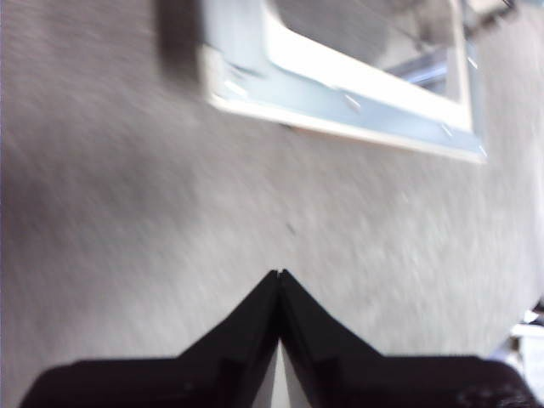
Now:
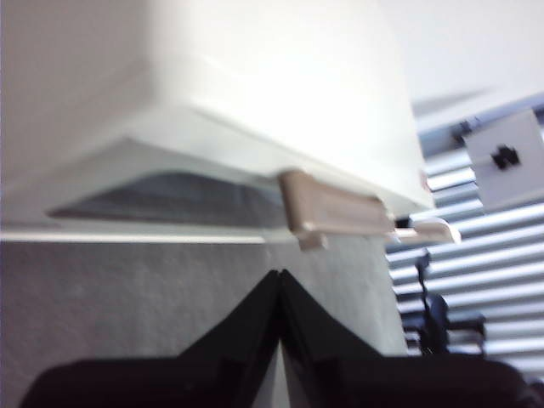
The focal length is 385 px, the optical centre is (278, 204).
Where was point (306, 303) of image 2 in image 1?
on the gripper
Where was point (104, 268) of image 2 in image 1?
out of view
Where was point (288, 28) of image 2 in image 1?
out of view
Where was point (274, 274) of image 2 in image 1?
on the gripper
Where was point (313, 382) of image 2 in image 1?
on the gripper
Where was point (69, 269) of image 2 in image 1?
out of view
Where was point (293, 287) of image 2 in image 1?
on the gripper
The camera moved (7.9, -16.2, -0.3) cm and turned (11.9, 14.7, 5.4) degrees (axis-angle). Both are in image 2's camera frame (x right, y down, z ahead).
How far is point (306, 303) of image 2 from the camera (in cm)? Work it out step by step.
Same point in image 1: it moves with the camera, so can't triangulate
Depth by eye ≈ 10.3 cm
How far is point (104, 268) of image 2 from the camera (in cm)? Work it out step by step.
Same point in image 1: out of view, so can't triangulate
Depth by eye ≈ 29.1 cm
